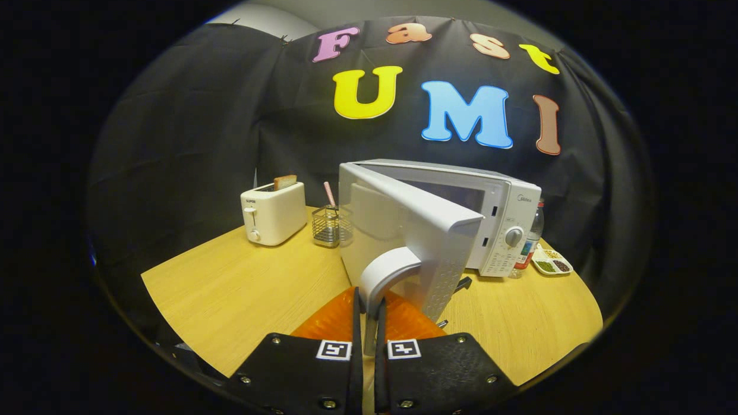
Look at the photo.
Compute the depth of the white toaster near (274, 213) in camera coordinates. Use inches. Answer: 17.9 in
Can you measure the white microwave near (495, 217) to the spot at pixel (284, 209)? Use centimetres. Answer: 50.8 cm
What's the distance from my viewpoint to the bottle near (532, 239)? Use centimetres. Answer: 29.4 cm
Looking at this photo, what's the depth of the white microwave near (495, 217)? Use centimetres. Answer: 31.6 cm
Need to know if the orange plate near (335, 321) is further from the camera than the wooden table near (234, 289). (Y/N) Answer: N
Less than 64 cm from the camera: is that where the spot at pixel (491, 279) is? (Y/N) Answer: Y
